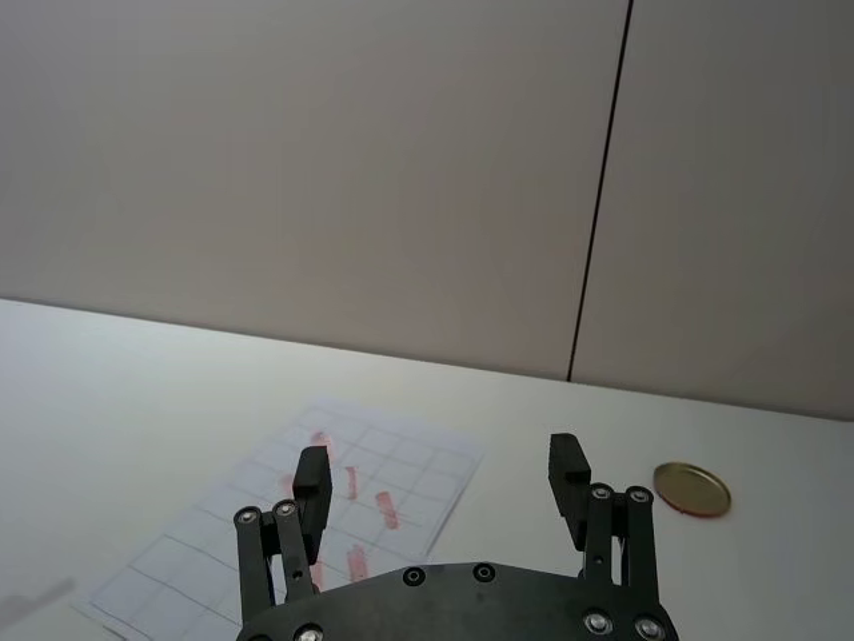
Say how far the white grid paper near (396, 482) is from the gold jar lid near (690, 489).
My estimate is 0.278 m.
